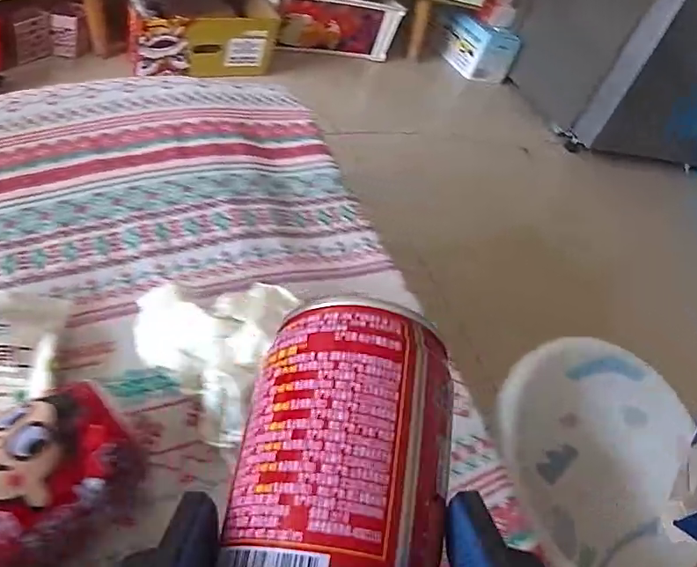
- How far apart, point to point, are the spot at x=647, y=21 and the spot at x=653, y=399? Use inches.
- about 40.5 in
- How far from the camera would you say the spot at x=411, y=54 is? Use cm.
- about 130.4 cm
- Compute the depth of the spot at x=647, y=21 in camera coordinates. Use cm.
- about 98.5 cm
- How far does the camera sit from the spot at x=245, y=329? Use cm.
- about 20.9 cm
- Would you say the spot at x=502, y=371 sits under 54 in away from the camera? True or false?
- true
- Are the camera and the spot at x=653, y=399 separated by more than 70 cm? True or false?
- false
